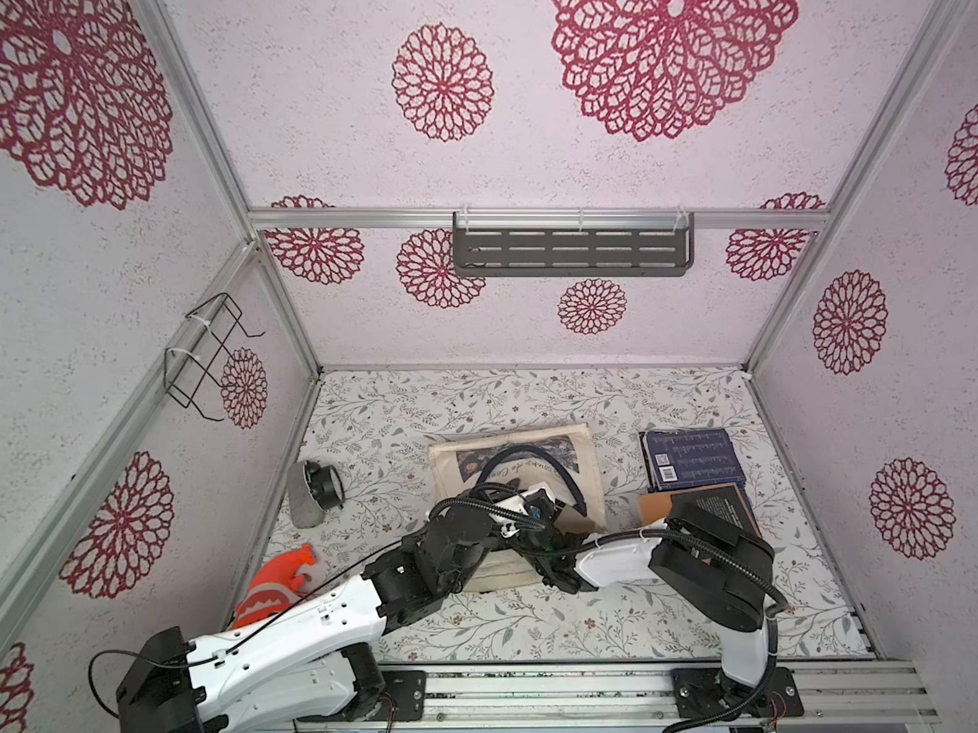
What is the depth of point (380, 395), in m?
1.179
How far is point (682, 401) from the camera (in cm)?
116.8
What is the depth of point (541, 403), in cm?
116.4
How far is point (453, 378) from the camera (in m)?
1.216
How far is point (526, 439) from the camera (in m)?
0.939
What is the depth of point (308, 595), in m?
0.504
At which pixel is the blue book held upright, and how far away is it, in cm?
(671, 456), 99.6 cm
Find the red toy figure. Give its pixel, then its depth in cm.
(275, 586), 79.5 cm
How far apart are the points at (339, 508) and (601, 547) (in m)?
0.591
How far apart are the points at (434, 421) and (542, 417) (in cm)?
26.3
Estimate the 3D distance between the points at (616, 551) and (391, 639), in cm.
46.3
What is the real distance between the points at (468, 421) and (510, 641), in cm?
50.5
